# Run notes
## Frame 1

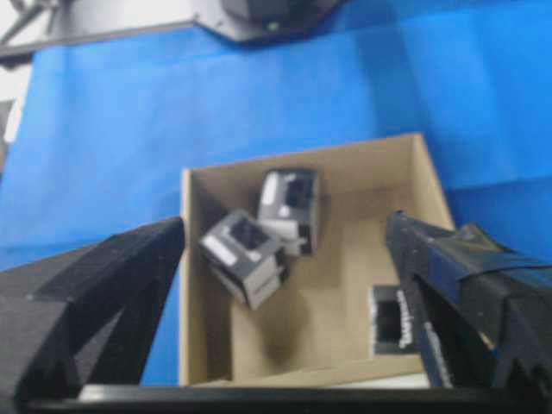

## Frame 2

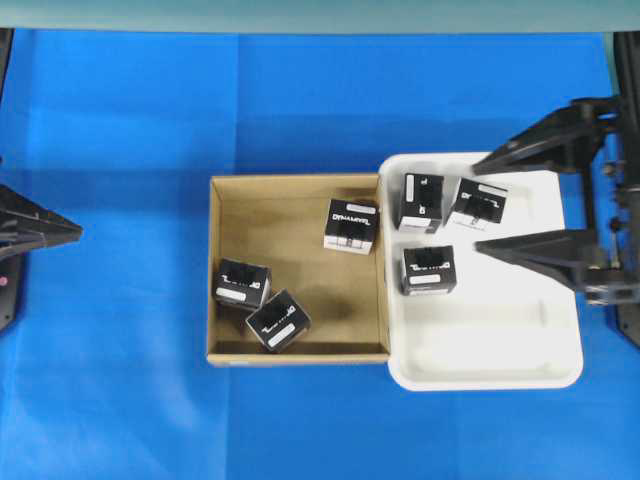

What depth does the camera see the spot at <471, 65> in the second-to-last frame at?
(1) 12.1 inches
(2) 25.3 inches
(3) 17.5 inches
2
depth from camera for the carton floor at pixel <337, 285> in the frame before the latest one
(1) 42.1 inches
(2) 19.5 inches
2
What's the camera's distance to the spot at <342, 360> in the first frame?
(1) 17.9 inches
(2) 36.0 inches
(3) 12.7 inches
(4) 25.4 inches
1
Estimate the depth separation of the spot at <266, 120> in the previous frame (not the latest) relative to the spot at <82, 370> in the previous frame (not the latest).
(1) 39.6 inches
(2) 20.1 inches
2
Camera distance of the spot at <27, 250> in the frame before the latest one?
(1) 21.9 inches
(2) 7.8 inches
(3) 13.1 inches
1
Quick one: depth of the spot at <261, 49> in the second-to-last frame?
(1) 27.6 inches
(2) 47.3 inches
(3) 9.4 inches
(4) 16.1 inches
1
